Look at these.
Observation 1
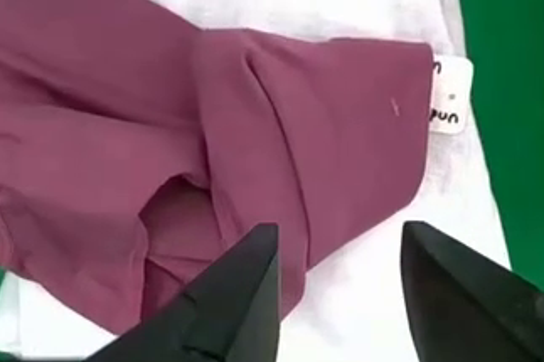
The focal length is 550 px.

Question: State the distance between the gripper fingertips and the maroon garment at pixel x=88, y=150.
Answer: 0.119 meters

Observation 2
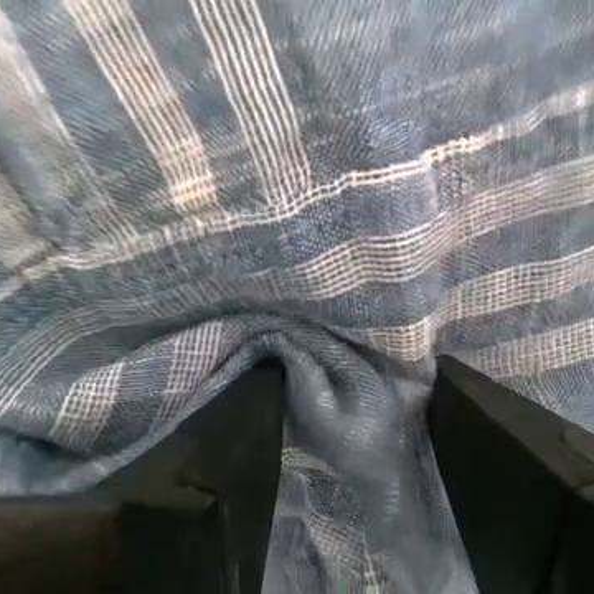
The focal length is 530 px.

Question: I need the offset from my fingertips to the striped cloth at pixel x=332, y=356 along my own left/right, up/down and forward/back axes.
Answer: left: 0.005 meters, up: 0.009 meters, back: 0.004 meters

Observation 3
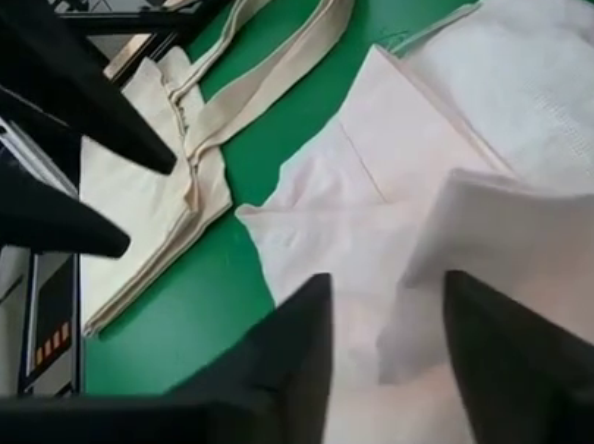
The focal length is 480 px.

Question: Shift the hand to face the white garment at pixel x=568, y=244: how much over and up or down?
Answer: right: 0.047 meters, up: 0.005 meters

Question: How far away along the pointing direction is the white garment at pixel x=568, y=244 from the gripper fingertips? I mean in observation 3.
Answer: 0.017 meters

